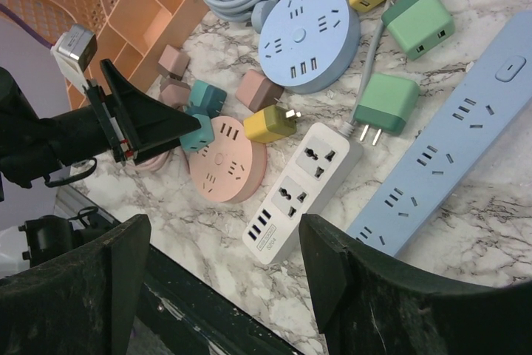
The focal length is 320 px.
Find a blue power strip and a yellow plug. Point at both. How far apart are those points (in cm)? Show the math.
Blue power strip: at (508, 75), depth ≈ 22.2 cm
Yellow plug: at (271, 125), depth ≈ 33.6 cm
Gap across the image ≈ 15.7 cm
Depth gap = 33.6 - 22.2 = 11.4 cm
Total distance = sqrt(gap across the image^2 + depth gap^2) = sqrt(15.7^2 + 11.4^2) = 19.4 cm
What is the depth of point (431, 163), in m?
0.25
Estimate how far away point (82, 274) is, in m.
0.08
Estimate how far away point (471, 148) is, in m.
0.23
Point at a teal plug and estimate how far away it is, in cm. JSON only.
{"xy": [199, 137], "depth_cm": 39.2}
